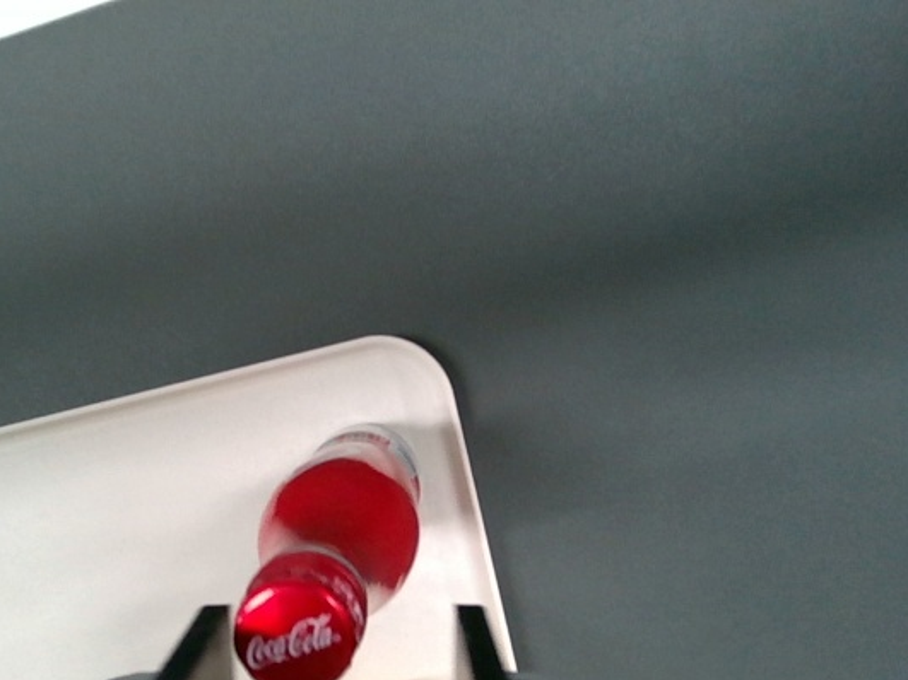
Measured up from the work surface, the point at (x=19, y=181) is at 0.00 meters.
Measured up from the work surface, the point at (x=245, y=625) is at 0.18 meters.
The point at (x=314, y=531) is 0.14 meters above the work surface.
